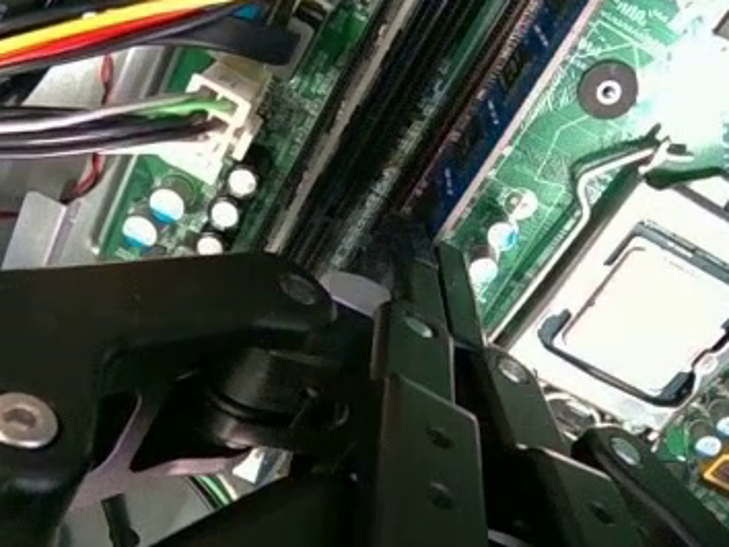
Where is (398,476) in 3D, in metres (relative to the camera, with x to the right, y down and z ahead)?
(0.004, 0.021, 0.085)

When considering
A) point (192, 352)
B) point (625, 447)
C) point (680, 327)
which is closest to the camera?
point (192, 352)

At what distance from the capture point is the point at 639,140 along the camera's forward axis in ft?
0.563

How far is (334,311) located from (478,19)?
0.070 m

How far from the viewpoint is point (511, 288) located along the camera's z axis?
19.0cm

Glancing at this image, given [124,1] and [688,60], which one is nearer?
[124,1]

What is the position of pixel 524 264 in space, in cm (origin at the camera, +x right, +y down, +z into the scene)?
(3.6, -0.2, 18.7)

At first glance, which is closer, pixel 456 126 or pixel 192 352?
pixel 192 352

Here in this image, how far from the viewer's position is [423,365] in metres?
0.114

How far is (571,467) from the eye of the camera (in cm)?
10.3

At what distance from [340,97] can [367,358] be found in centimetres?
6.6

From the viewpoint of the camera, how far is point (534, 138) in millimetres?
174

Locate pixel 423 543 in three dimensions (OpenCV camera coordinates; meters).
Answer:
(0.006, 0.026, 0.077)

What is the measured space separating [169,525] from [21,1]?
17.7 cm

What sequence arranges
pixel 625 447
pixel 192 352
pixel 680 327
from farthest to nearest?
1. pixel 680 327
2. pixel 625 447
3. pixel 192 352

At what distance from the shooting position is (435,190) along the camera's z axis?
0.178m

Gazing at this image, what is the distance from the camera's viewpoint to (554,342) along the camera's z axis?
19.0cm

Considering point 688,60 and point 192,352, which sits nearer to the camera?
point 192,352

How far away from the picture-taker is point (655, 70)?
165 mm

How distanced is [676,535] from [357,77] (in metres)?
0.101

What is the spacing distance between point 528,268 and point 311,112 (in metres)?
0.060

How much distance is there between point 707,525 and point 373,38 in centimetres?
10.4

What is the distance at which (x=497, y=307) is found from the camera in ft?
0.631
